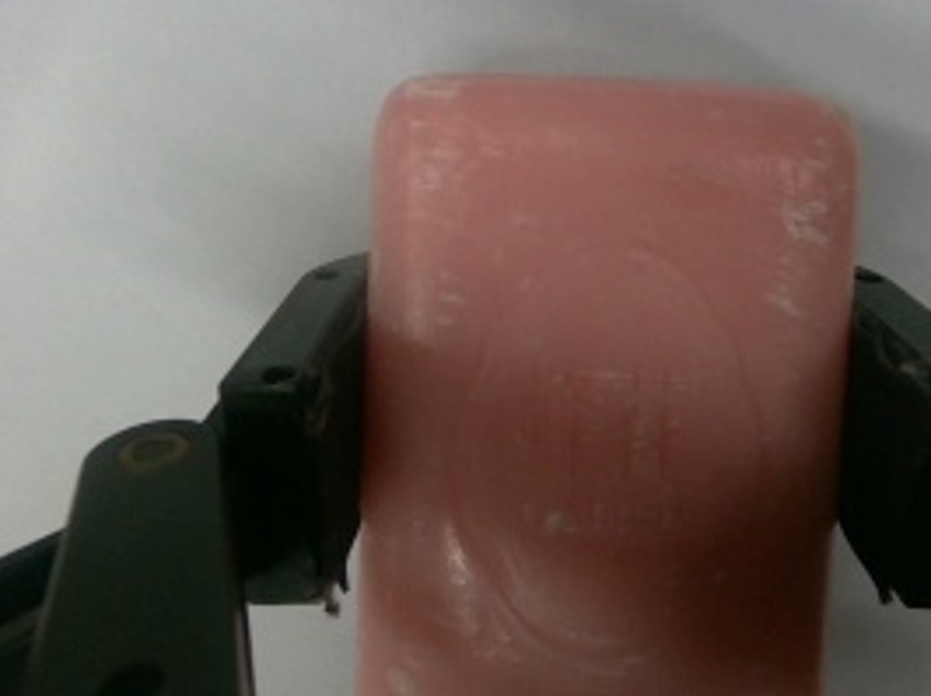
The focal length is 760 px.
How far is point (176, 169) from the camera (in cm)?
11.8
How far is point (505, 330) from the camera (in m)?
0.071
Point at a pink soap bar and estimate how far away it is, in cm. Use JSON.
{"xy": [610, 295], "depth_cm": 7.1}
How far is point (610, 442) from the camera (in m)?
0.071
